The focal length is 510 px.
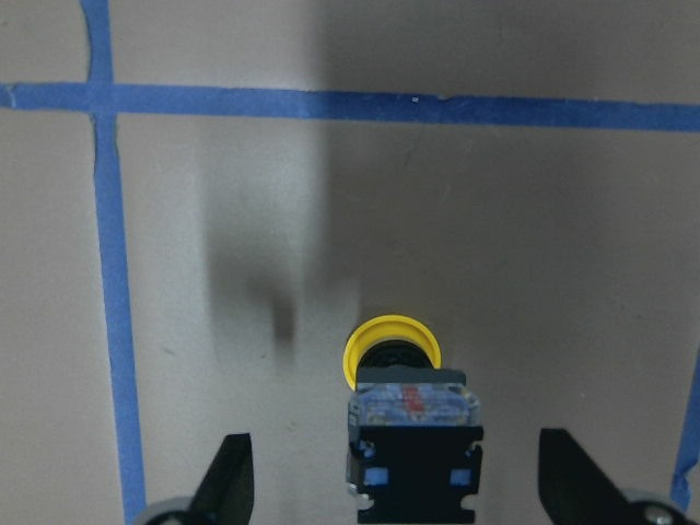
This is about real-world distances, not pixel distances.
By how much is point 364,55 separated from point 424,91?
0.025m

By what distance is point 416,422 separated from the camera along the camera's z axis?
0.445 feet

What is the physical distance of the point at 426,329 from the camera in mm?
209

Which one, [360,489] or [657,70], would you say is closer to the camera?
[360,489]

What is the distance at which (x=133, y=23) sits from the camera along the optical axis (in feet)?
0.585

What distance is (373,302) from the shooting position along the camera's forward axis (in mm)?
207

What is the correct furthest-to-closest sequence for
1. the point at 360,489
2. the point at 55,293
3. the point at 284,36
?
the point at 55,293 > the point at 284,36 > the point at 360,489

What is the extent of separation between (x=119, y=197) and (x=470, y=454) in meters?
0.153

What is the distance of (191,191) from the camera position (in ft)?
0.636

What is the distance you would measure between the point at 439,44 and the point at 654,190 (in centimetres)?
10.1

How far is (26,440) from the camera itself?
0.217 metres

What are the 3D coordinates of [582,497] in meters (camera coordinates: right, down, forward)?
(0.050, 0.053, 0.114)

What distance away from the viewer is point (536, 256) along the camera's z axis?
0.203 meters

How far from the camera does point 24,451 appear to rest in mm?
219

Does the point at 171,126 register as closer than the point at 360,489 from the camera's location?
No

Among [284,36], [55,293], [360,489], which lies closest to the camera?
[360,489]

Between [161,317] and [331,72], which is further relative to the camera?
[161,317]

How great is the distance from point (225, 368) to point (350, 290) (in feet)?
0.202

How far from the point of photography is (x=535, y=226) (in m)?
0.200

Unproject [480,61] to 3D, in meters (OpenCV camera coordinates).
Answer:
(0.044, -0.072, 0.185)

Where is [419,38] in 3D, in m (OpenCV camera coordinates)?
(0.022, -0.080, 0.183)

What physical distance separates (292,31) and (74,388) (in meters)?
0.167

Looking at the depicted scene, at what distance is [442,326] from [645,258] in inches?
3.37
